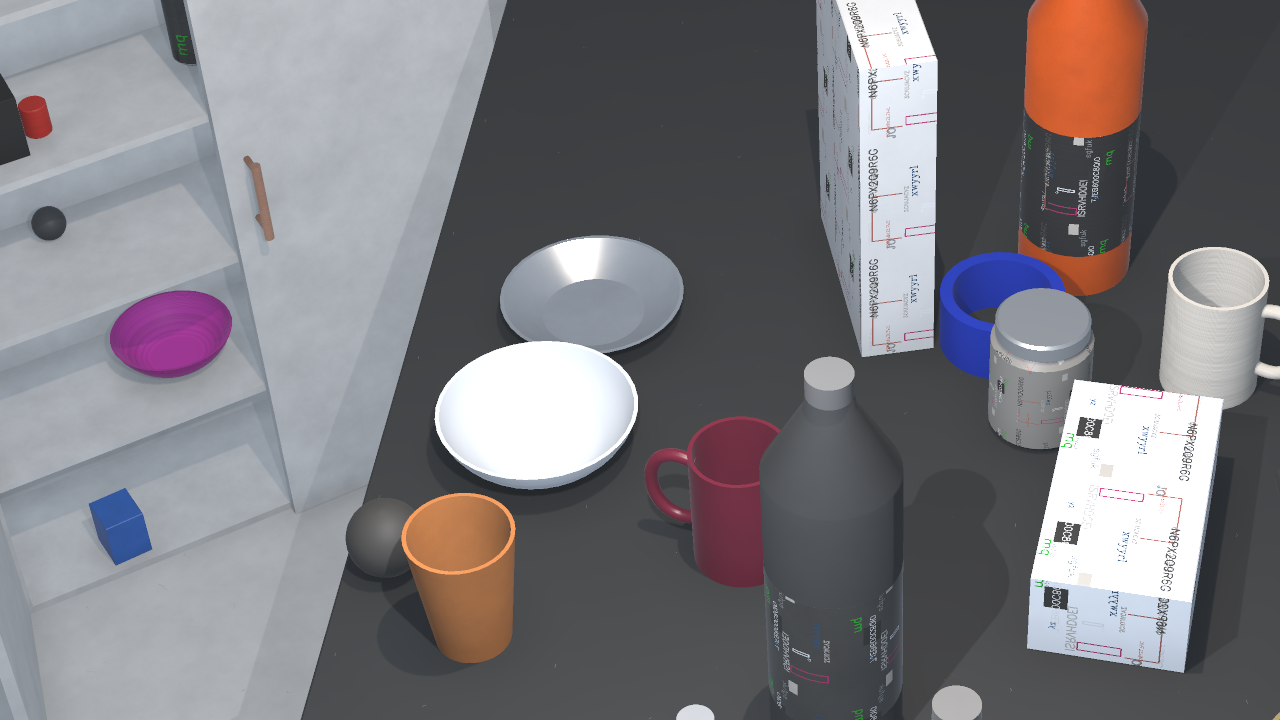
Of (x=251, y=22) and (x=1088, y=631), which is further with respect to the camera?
(x=251, y=22)

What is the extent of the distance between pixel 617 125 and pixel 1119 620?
0.726m

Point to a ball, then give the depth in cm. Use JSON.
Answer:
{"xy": [379, 537], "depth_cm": 183.7}

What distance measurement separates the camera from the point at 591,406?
77.99 inches

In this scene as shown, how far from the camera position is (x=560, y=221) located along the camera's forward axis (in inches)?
85.39

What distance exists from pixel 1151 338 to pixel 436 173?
1.217 meters

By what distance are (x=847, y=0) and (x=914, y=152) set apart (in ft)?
0.399

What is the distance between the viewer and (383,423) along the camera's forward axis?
3225mm

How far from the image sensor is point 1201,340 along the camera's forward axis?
190.9 cm

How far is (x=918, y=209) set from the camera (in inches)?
75.95

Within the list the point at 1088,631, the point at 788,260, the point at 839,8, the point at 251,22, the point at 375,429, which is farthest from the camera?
the point at 375,429

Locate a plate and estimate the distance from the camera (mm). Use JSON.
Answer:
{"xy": [592, 293], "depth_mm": 2091}

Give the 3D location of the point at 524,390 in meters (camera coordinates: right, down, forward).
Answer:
(-0.088, 0.023, 1.996)

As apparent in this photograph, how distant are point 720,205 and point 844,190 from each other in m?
0.199

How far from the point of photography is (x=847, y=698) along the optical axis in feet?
5.482

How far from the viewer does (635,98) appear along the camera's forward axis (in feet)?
7.519

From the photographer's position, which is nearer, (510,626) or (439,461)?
(510,626)

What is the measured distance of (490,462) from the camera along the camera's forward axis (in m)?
1.951

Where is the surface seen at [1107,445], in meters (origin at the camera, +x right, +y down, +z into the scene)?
(0.327, 0.060, 1.828)
